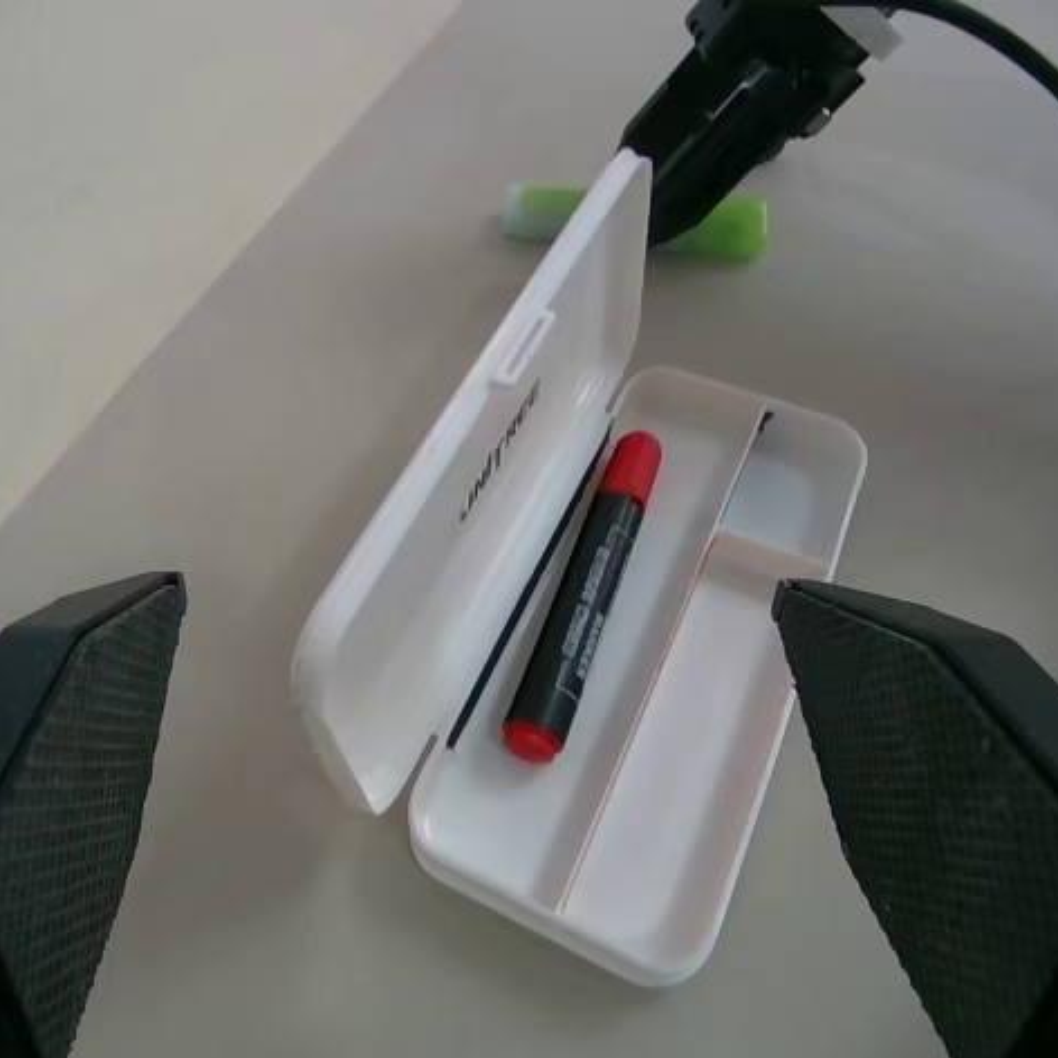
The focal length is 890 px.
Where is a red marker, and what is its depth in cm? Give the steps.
Location: (548, 695)
Edges: (560, 586), (610, 606)
Apparent span = √((610 − 560)² + (606 − 586)²) = 54 px
Actual span ≈ 1.7 cm
Distance = focal length × actual span ÷ apparent span = 890 × 1.7 ÷ 54 = 28.0 cm
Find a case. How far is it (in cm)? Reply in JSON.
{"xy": [608, 850], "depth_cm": 24.7}
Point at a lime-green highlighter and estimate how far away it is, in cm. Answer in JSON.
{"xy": [731, 234], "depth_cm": 36.6}
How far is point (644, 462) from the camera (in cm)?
30.4
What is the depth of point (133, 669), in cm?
8.6
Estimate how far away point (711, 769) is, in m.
0.255
